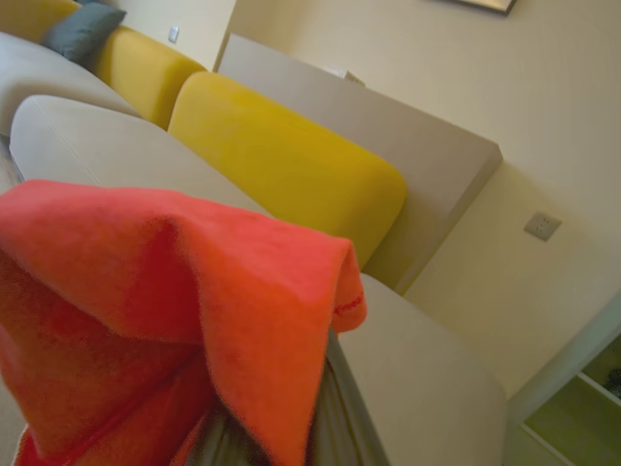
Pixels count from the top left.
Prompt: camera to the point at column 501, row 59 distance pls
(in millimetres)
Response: It's about 1295 millimetres away.

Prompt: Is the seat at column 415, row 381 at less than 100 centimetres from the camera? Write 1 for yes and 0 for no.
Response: 1

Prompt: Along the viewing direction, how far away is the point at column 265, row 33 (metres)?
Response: Roughly 1.939 metres from the viewpoint.

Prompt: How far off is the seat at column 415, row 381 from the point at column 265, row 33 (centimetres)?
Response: Around 206.7 centimetres.

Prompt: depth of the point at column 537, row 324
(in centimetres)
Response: The point at column 537, row 324 sits about 123.5 centimetres away.

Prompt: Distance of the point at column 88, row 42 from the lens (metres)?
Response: Looks like 1.721 metres.

